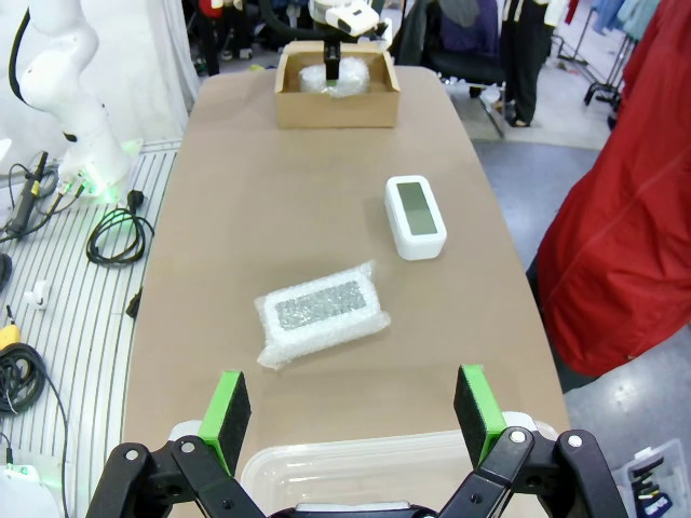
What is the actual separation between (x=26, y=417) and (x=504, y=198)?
2136mm

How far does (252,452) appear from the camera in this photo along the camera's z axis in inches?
16.88

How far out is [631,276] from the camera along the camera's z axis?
1.623ft

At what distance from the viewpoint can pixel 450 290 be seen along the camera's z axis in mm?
565

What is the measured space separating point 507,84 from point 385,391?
7.905 ft

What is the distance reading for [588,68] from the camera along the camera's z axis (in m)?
3.059

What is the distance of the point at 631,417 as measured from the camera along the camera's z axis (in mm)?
1303

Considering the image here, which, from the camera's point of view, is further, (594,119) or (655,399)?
(594,119)

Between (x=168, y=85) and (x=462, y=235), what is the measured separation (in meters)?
1.803

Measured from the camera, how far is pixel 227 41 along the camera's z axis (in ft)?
8.180

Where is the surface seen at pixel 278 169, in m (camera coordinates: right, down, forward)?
(-0.125, -0.179, 0.694)

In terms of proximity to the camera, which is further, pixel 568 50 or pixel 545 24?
pixel 568 50

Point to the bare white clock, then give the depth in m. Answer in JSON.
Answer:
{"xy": [416, 215], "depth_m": 0.583}

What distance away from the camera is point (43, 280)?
2.288 ft

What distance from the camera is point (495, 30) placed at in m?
1.975

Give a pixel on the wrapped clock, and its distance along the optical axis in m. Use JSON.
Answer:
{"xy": [322, 313], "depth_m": 0.476}

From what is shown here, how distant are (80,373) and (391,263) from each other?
595 mm

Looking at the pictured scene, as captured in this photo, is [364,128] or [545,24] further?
[545,24]

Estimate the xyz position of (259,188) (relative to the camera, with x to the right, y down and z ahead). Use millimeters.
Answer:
(-152, -140, 668)
